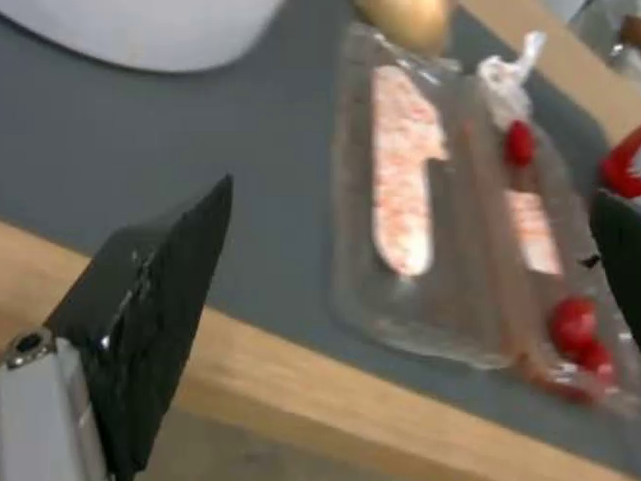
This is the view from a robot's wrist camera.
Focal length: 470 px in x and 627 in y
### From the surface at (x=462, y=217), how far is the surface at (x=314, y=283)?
131 mm

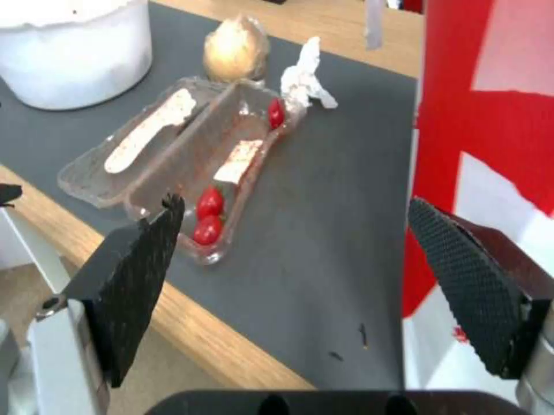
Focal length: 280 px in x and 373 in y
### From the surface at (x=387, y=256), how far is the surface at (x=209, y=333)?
164 mm

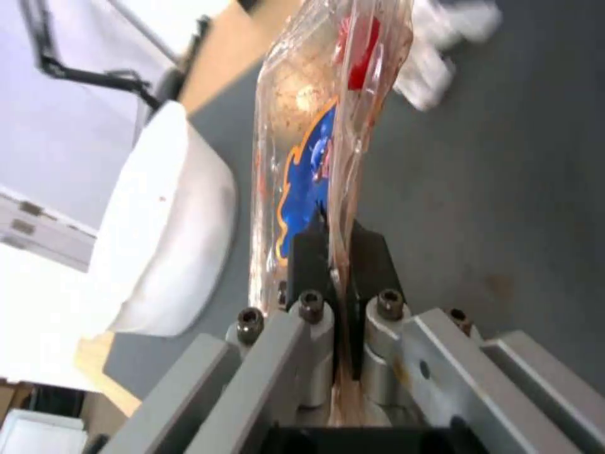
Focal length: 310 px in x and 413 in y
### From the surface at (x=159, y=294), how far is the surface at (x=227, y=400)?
281 mm

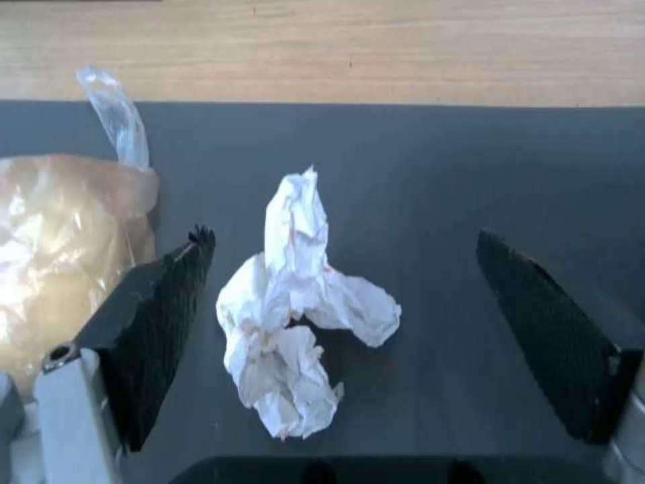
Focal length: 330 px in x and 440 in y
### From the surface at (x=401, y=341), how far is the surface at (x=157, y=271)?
103 mm

